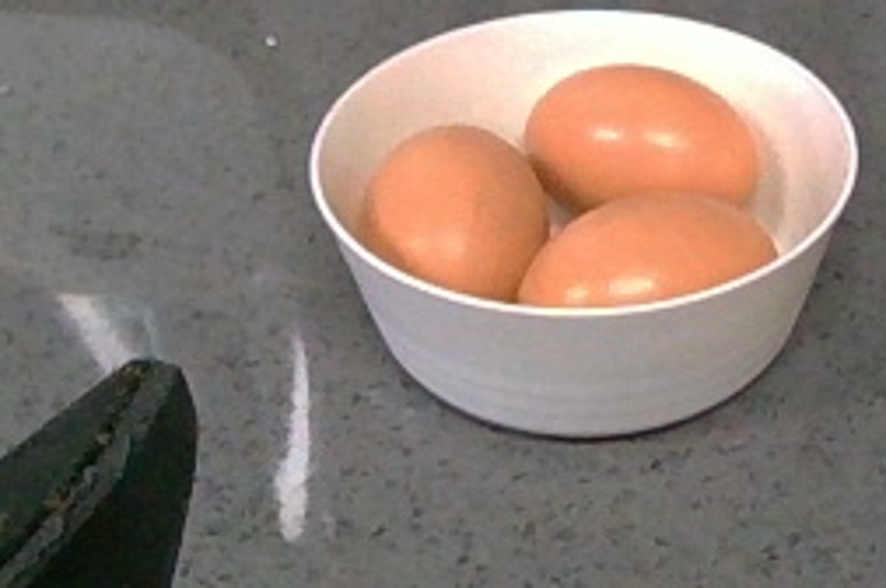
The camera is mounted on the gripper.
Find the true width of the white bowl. 0.108 metres
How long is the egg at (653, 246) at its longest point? 0.050 metres
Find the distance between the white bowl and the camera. 0.276 metres
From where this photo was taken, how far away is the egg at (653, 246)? 0.279 metres
